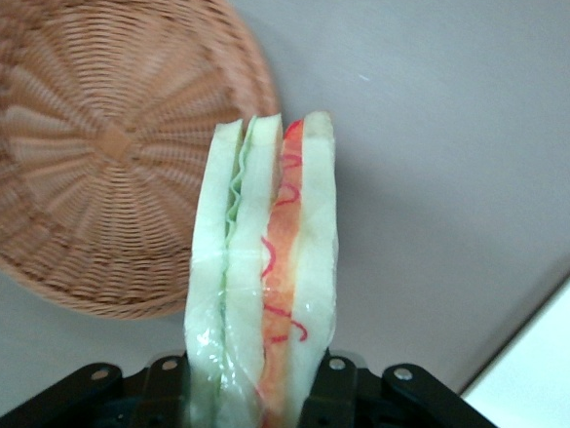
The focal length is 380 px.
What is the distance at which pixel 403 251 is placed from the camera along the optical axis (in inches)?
13.23

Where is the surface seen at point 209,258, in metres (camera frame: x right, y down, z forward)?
(-0.024, 0.014, 0.122)

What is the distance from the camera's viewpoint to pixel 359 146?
31.4 centimetres

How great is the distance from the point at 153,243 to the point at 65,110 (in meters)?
0.14

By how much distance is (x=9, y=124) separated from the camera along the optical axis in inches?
13.17

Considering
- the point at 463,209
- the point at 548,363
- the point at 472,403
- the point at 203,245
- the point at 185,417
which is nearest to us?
the point at 185,417

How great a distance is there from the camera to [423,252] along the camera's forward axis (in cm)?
33.4

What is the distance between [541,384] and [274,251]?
0.37 meters

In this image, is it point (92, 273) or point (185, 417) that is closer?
point (185, 417)

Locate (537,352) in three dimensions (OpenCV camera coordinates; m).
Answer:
(0.234, 0.128, 0.343)

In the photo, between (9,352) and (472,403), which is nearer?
(472,403)

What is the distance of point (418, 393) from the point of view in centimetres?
10.0

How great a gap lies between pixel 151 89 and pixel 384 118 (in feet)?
0.63

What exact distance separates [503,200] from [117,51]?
1.113 ft

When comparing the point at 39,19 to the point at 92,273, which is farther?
the point at 92,273

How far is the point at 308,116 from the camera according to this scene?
0.17 meters

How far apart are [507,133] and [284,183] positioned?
0.802ft

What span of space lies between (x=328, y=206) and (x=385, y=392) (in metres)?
0.06

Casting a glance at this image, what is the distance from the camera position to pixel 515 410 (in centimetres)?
36.5

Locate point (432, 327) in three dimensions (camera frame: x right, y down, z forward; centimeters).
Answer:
(14.0, 10.7, 35.5)

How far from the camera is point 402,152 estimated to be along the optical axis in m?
0.31

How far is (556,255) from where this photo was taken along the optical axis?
1.050 ft

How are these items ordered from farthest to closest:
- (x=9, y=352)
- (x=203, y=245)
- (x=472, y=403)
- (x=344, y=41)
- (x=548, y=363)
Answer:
(x=9, y=352)
(x=472, y=403)
(x=548, y=363)
(x=344, y=41)
(x=203, y=245)
